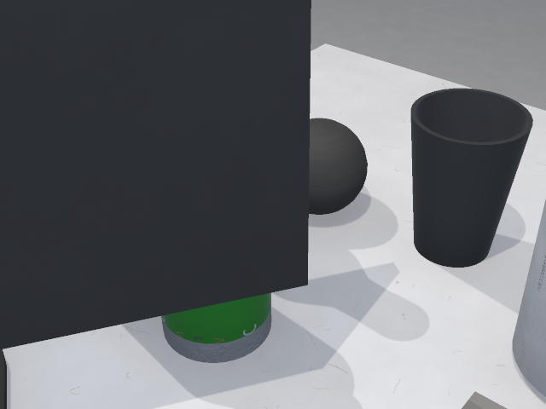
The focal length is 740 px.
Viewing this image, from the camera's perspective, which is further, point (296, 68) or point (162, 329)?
point (162, 329)

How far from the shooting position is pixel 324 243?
49.8cm

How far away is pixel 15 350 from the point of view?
1.385 ft

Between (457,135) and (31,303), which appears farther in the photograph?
(457,135)

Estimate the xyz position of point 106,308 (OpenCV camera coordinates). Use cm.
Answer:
(-7.3, 4.5, 32.6)

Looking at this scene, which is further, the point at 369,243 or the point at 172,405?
the point at 369,243

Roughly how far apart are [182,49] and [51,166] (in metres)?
0.067

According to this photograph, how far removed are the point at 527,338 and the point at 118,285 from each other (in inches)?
8.27

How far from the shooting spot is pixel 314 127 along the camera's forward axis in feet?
1.616

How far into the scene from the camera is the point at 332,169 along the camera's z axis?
48.2 centimetres

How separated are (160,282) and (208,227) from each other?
34 millimetres

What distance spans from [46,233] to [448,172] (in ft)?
0.770

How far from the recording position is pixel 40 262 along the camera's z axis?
303mm

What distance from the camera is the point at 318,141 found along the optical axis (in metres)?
0.484

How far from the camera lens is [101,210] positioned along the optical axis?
0.977 ft

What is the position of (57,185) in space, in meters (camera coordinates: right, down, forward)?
(-0.083, -0.007, 0.286)

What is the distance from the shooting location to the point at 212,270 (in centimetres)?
33.1
